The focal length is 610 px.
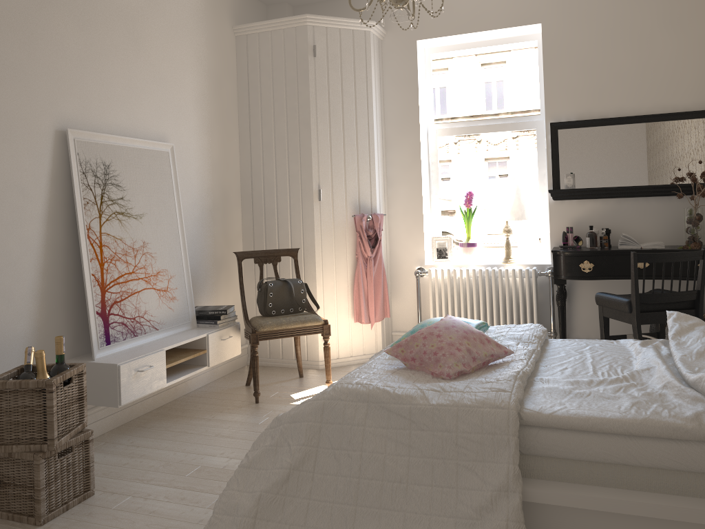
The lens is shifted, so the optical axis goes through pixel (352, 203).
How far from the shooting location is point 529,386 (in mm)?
2168

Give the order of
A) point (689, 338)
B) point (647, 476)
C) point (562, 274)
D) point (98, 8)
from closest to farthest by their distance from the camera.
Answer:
point (647, 476) < point (689, 338) < point (98, 8) < point (562, 274)

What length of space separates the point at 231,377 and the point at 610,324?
271 cm

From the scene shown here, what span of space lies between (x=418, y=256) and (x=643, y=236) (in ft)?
5.33

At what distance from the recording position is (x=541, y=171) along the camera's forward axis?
473 cm

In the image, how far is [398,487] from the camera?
1937 mm

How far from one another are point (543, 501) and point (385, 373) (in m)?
0.72

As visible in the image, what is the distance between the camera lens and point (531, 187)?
4.77 m

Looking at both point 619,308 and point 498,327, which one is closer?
point 498,327

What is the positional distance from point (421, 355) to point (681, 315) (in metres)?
1.24

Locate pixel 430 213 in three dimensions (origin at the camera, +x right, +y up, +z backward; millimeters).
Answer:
(649, -88, -5044)

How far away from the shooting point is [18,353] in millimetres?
2789

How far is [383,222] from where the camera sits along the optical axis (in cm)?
466

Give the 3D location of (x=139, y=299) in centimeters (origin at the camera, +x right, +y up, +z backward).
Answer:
(-118, -54, -337)

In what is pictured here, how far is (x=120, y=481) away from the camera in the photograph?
2635mm

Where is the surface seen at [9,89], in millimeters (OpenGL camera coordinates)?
(-1578, 522, -2799)

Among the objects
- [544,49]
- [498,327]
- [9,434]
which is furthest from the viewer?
[544,49]

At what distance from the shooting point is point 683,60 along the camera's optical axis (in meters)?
4.17

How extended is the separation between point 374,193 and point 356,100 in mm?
712

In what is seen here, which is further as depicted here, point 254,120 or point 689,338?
point 254,120

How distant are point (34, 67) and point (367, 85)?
2393mm

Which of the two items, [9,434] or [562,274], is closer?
[9,434]

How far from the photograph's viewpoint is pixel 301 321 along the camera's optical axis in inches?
151
